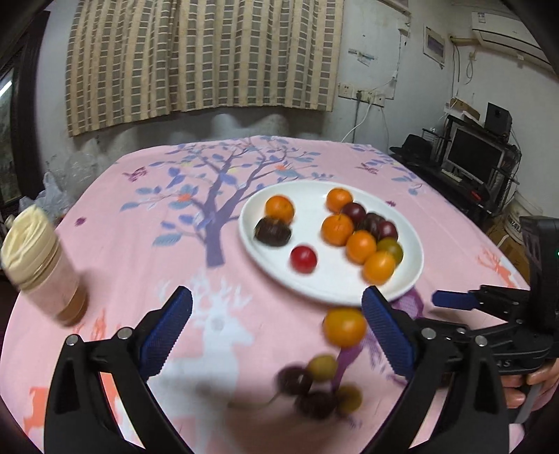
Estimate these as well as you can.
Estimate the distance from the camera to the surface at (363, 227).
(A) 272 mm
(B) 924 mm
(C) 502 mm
(A) 272 mm
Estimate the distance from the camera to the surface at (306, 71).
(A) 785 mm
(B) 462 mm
(A) 785 mm
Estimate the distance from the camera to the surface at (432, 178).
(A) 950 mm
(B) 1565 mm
(A) 950 mm
